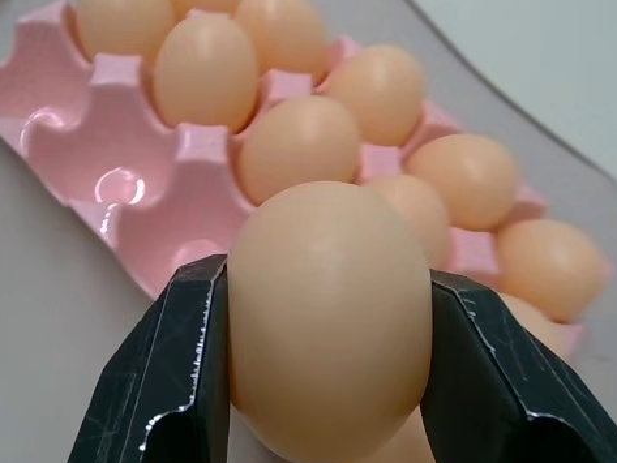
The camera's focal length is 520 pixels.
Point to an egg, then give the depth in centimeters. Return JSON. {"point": [329, 320], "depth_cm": 7.9}
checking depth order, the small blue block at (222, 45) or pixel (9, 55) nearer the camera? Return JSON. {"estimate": null}
